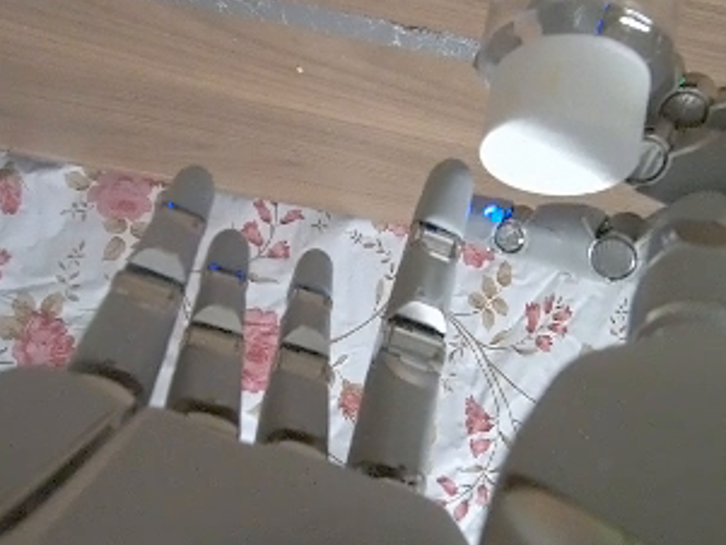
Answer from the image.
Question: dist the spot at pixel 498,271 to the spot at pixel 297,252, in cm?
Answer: 22.0

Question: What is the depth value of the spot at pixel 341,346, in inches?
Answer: 21.6

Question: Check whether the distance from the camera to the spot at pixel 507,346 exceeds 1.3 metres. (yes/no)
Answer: no

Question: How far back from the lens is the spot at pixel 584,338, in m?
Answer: 0.598

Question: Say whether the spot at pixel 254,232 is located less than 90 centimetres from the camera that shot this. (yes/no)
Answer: yes

